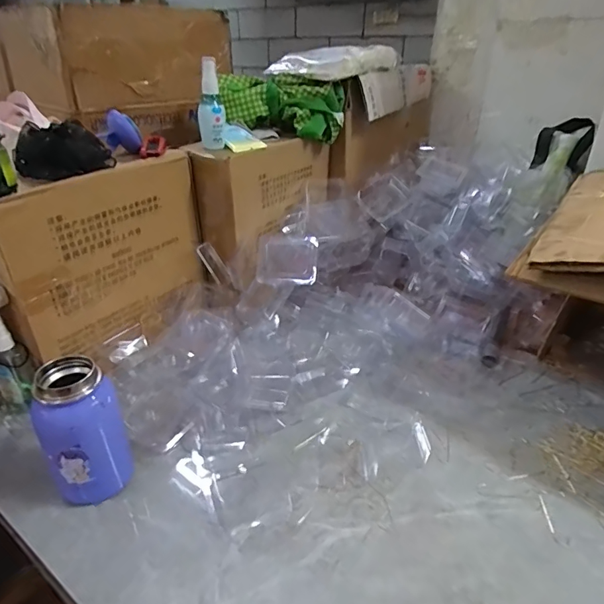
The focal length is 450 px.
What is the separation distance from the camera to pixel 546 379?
63.2 centimetres

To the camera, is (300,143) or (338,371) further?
(300,143)

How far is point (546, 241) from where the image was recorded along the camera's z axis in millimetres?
529

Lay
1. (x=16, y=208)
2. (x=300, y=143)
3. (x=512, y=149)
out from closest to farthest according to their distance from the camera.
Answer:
(x=16, y=208) → (x=300, y=143) → (x=512, y=149)

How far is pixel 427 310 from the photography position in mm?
732

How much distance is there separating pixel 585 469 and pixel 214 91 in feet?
2.23

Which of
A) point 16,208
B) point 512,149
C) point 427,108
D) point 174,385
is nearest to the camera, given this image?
point 16,208

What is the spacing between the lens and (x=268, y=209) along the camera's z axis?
0.74m

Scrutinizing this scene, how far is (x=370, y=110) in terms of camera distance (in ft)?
2.65

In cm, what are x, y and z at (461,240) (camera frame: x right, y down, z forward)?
(26.3, -10.2, 73.6)

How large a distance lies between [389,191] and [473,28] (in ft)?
1.52

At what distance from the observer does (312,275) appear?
750 mm

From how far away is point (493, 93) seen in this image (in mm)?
968

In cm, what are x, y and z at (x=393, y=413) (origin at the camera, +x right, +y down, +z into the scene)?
(11.7, 14.4, 57.4)

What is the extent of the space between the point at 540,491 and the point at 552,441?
0.08 metres

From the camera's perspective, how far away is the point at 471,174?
87.4 centimetres

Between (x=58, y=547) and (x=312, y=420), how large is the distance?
0.948 feet

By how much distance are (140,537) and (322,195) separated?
26.08 inches

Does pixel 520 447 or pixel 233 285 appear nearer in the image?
pixel 520 447

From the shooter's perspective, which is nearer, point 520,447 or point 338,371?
point 520,447

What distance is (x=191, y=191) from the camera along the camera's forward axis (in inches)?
26.34

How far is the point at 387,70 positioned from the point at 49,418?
0.80 meters

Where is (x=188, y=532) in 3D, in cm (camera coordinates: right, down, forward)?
(-11.0, 22.3, 43.2)
